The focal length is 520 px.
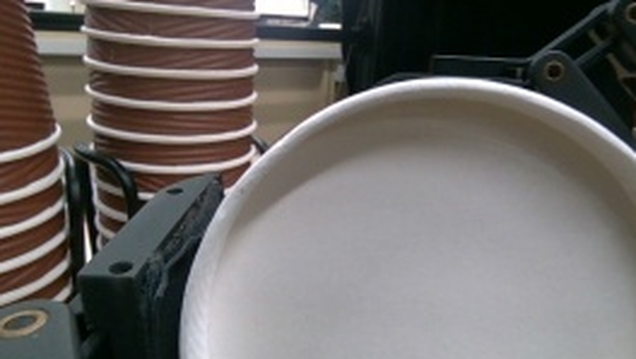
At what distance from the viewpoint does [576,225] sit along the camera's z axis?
0.080 metres

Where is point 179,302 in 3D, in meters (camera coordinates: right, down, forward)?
(-0.022, 0.020, 0.084)

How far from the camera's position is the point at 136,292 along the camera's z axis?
0.073m

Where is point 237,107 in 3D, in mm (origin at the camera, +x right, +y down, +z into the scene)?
(-41, -37, 277)

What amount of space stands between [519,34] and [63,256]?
1267 mm

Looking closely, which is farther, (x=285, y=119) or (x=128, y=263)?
(x=285, y=119)

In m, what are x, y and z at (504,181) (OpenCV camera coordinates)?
(0.030, 0.000, 0.083)

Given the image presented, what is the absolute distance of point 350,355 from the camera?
0.081 meters

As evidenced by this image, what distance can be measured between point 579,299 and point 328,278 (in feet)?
0.130

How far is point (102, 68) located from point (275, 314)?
212 millimetres

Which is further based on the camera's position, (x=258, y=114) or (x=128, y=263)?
(x=258, y=114)

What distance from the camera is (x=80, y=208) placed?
0.248m

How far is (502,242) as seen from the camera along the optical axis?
82mm

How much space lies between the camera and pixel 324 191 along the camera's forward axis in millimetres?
86

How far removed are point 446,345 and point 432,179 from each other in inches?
1.04

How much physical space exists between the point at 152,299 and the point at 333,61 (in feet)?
6.578

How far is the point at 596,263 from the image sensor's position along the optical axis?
3.10 inches

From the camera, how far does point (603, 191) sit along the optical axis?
7.9 centimetres

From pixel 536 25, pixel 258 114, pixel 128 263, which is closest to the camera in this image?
pixel 128 263

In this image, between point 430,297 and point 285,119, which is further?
point 285,119

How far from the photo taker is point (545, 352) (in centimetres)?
7.7

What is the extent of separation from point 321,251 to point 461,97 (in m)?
0.033

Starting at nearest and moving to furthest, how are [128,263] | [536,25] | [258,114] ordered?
[128,263] < [536,25] < [258,114]
